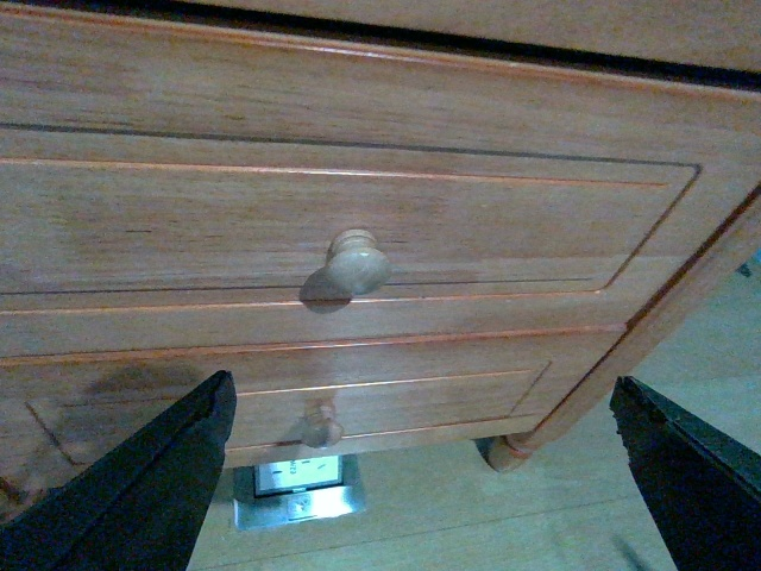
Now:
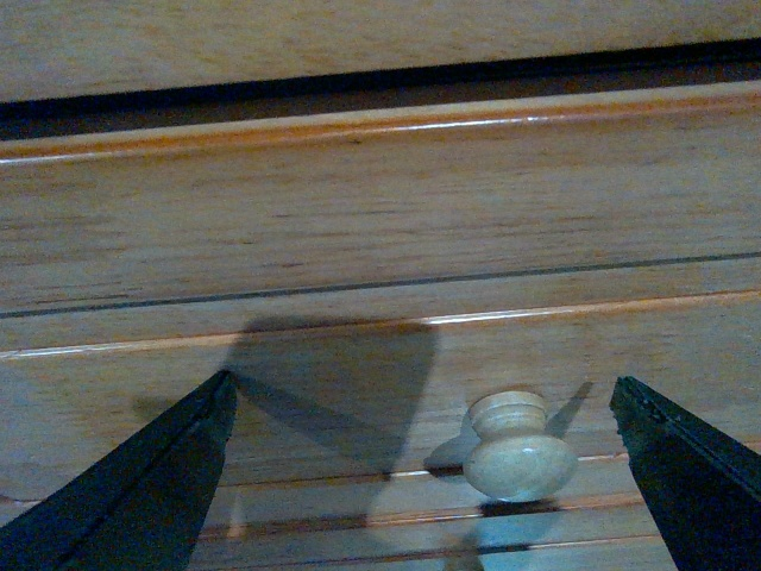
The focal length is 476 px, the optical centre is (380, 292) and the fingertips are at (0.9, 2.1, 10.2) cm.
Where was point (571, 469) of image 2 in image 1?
[387, 269]
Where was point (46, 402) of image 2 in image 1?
[43, 205]
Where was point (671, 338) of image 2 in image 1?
[445, 201]
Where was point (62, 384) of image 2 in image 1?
[61, 190]
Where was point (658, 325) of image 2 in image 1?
[438, 191]
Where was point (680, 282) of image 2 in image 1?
[447, 164]
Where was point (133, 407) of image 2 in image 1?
[105, 217]
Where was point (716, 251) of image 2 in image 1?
[463, 146]
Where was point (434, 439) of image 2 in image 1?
[308, 268]
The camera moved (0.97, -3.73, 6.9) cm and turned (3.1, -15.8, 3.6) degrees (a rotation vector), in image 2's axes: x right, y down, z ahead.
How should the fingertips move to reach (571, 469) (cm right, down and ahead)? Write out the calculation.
Match in image 1: (387, 269)
Lens distortion: small
Corrected for the turn = (387, 269) rotated by (-3.1, 15.8, -3.6) degrees = (521, 290)
Shift in y = 290 - 469 = -179 px
Pixels from centre = 290 - 292 = -2 px
Depth = (focal length · move down - pixels from centre · move ahead) / shift = (476 · (-3.73) - (-2) · 6.9) / (-179) = (-1775.48 - (-13.8)) / (-179) = -1761.68 / (-179) = 9.8 cm
Right of the camera = (x - centre x) · depth / focal length = (571 - 380) · 9.8 / 476 = 3.9 cm
Down from the camera = (y - centre y) · depth / focal length = (469 - 292) · 9.8 / 476 = 3.6 cm
Offset = (right, down, depth) - fingertips = (3.9, 3.6, 9.8) - (0.9, 2.1, 10.2) = (3.0, 1.5, -0.4) cm
If I closed now, would that point be between the fingertips? maybe
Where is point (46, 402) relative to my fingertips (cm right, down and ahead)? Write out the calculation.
Match in image 1: (43, 205)
Lens distortion: small
Corrected for the turn = (43, 205) rotated by (-3.1, 15.8, -3.6) degrees = (210, 256)
Shift in x = 210 - 46 = 164 px
Pixels from centre = 210 - 380 = -170 px
Depth = (focal length · move right - pixels from centre · move ahead) / shift = (476 · 0.97 - (-170) · 6.9) / 164 = (461.72 - (-1173)) / 164 = 1634.72 / 164 = 10.0 cm
Right of the camera = (x - centre x) · depth / focal length = (46 - 380) · 10.0 / 476 = -7.0 cm
Down from the camera = (y - centre y) · depth / focal length = (402 - 292) · 10.0 / 476 = 2.3 cm
Offset = (right, down, depth) - fingertips = (-7.0, 2.3, 10.0) - (0.9, 2.1, 10.2) = (-7.9, 0.2, -0.2) cm
If I closed now, would that point be between the fingertips? no
